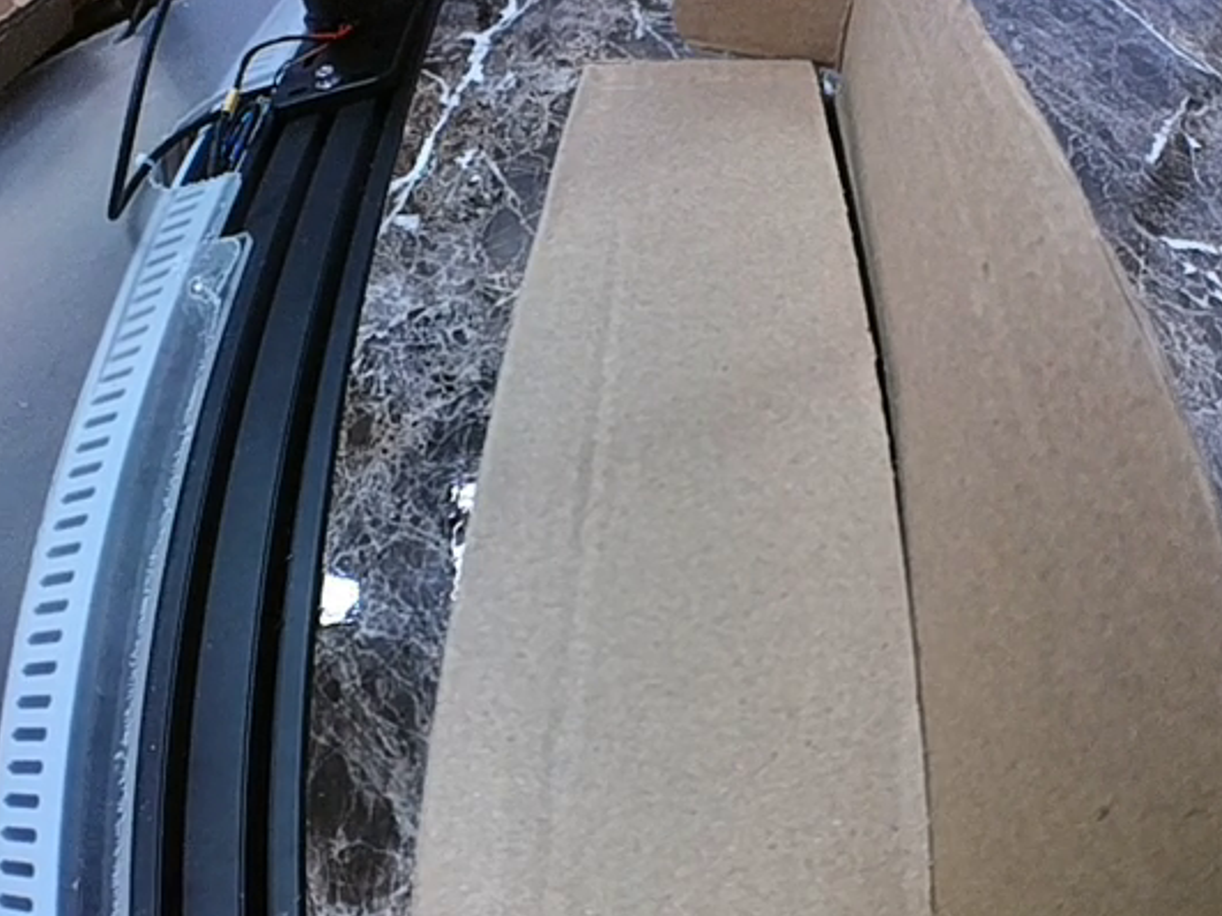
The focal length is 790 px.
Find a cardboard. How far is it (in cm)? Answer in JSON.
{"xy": [677, 852], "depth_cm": 6.7}
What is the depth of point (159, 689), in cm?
19.5
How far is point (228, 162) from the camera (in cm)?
31.4
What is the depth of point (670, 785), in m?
0.070
